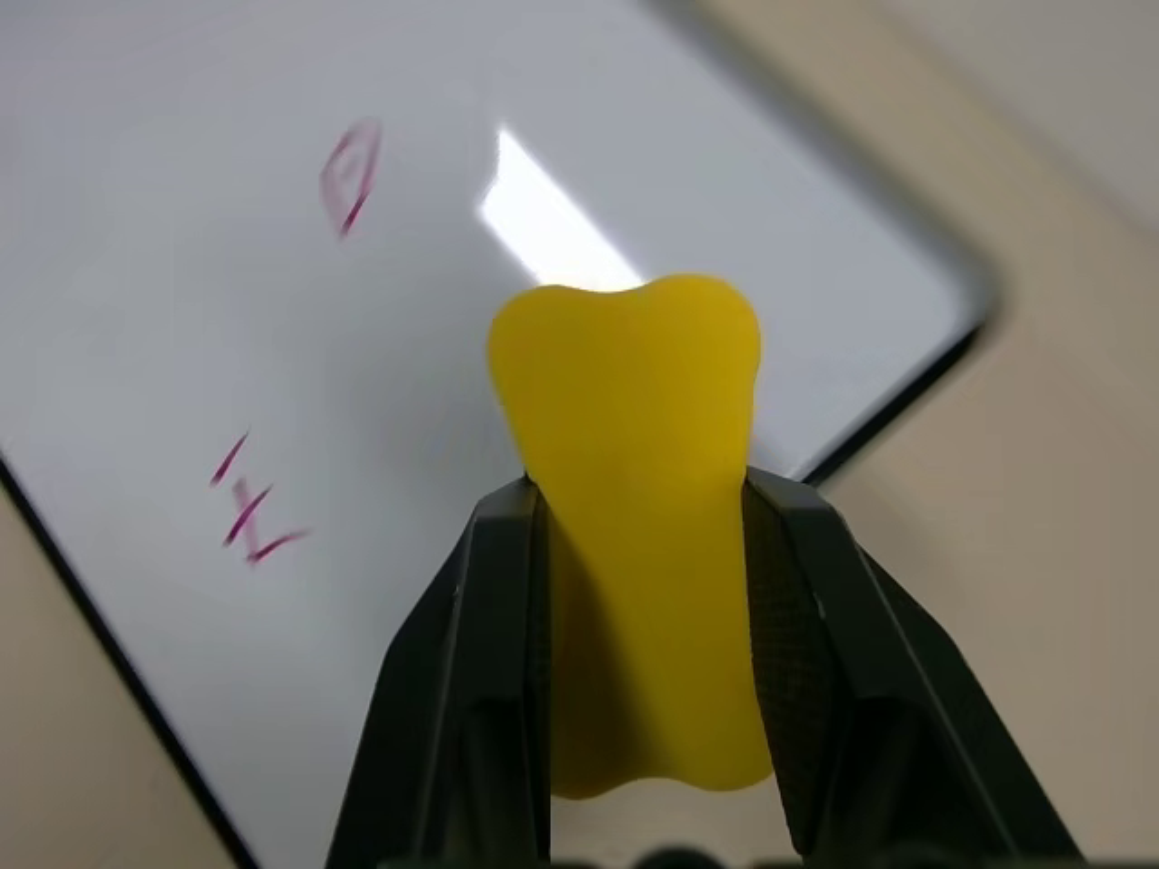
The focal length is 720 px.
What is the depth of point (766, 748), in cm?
8.9
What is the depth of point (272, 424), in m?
0.19
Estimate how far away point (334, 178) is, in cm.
19.3
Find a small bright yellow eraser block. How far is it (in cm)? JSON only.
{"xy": [625, 388], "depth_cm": 9.3}
